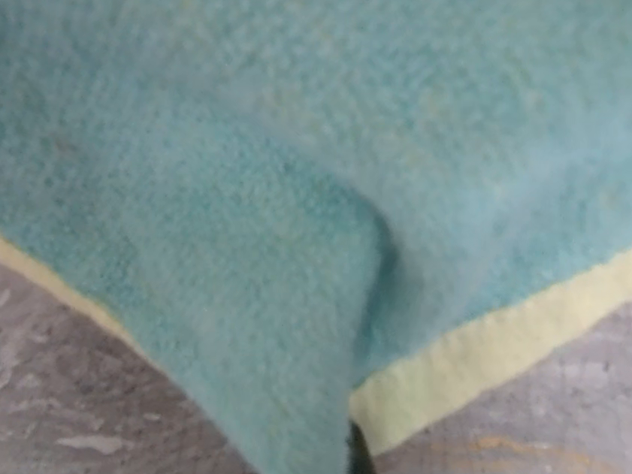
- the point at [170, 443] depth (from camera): 10.1 cm.
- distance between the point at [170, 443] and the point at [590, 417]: 8.1 cm.
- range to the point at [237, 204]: 7.6 cm.
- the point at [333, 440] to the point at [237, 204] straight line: 3.7 cm.
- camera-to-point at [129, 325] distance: 8.5 cm.
